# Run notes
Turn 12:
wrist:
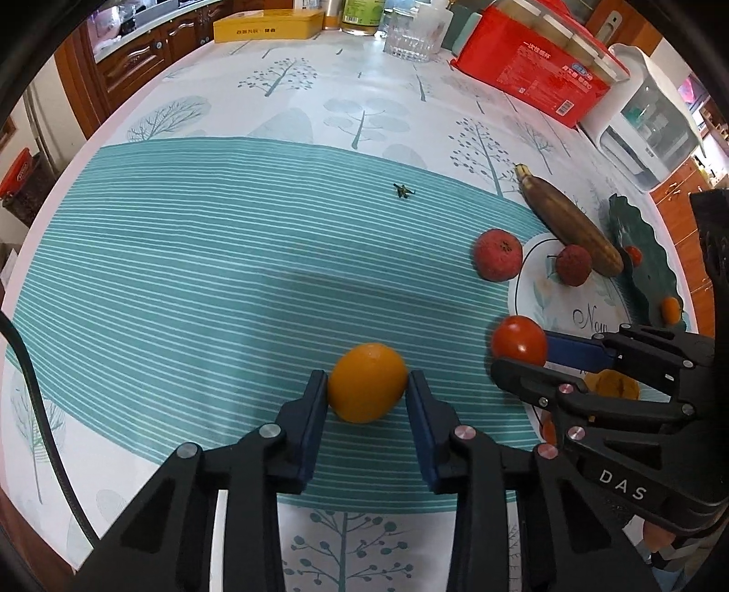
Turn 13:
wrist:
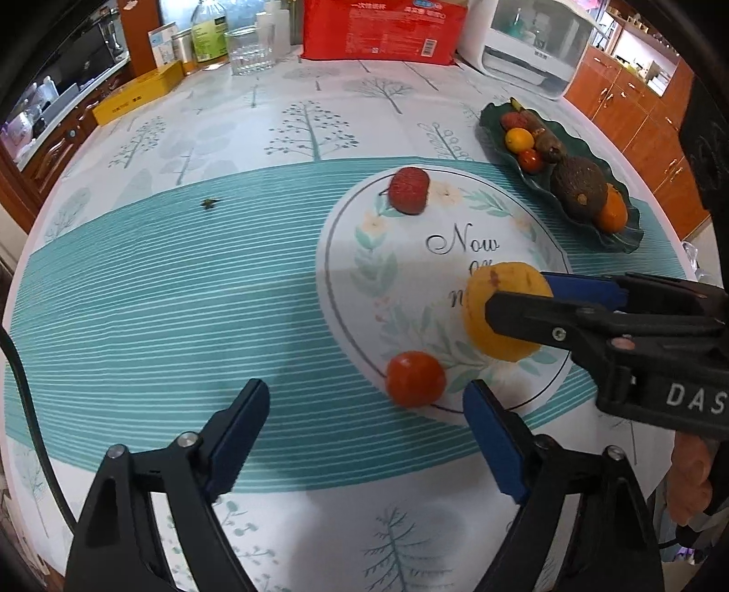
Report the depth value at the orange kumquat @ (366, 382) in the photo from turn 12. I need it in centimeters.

10.7

